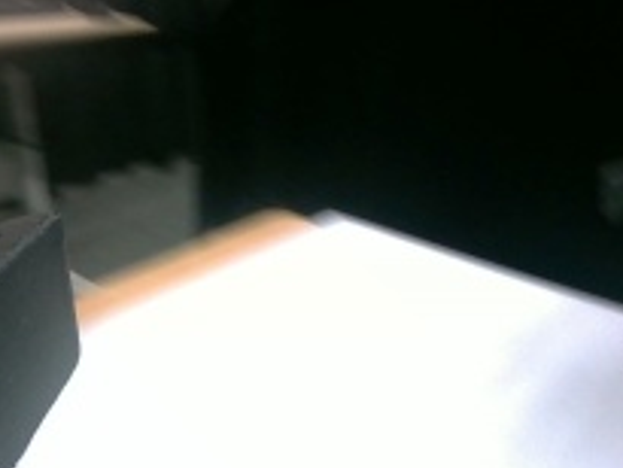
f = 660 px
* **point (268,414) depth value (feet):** 1.3
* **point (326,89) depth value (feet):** 5.1
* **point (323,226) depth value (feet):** 2.3
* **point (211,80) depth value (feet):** 5.0
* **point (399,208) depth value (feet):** 4.9
